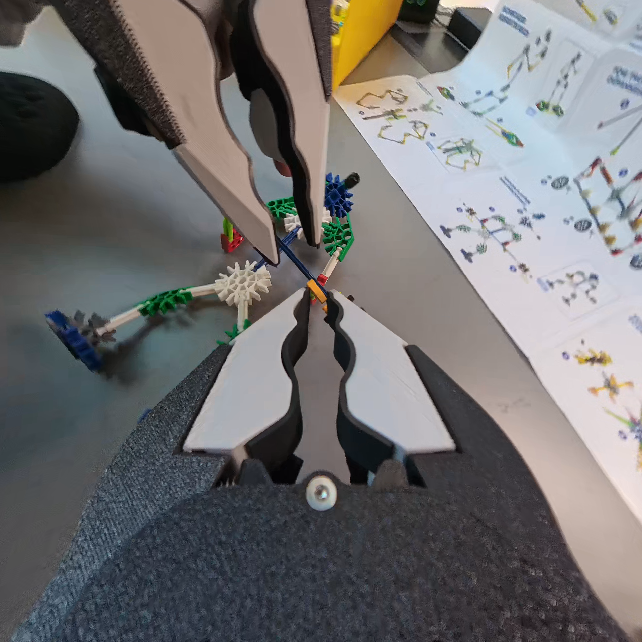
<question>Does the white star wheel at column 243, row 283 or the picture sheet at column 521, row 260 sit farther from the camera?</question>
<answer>picture sheet</answer>
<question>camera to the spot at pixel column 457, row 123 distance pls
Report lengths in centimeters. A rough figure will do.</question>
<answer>33</answer>
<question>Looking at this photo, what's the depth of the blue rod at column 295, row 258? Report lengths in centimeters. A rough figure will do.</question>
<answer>18</answer>
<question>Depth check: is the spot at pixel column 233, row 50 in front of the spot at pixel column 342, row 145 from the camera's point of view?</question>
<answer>yes</answer>
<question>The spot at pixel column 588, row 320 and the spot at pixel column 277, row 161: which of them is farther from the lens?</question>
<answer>spot at pixel column 588, row 320</answer>
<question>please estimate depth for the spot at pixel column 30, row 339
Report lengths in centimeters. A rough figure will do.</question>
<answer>17</answer>
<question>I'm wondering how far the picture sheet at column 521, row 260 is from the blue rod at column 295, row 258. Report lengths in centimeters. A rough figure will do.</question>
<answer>22</answer>
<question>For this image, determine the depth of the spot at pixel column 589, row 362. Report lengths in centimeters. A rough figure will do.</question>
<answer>22</answer>
